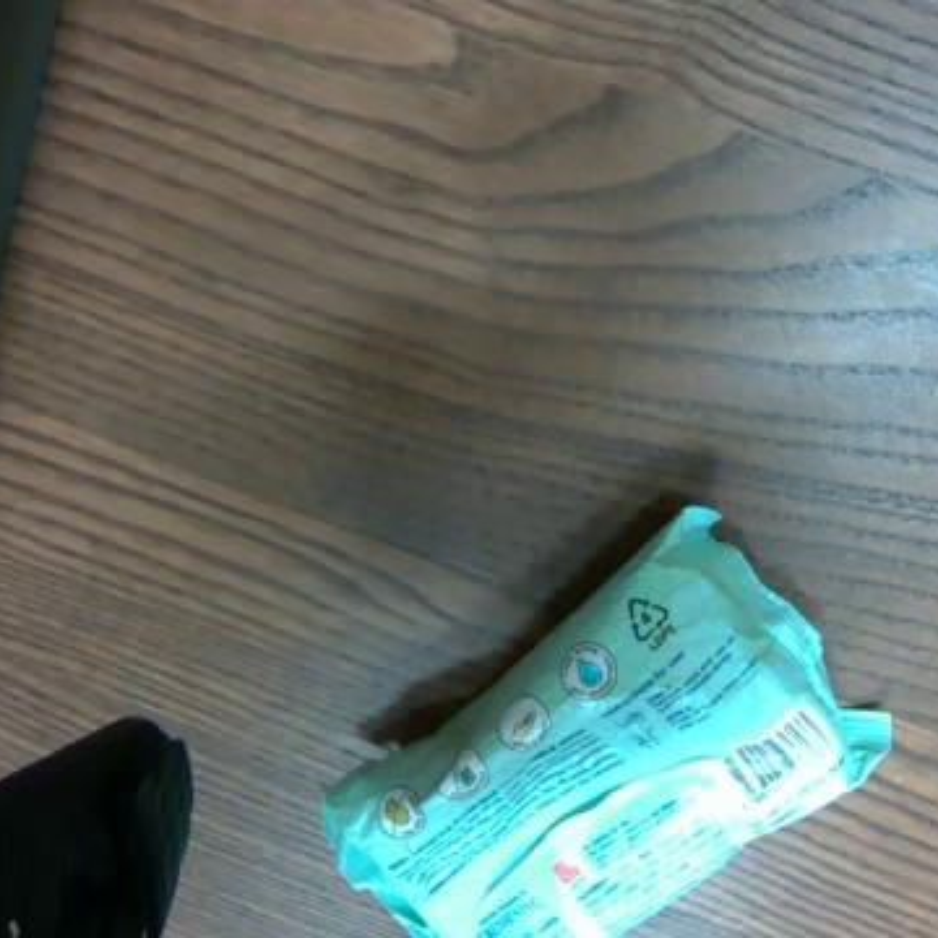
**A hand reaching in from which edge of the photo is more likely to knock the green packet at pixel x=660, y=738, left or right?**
right

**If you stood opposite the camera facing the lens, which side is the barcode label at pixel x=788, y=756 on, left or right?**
left

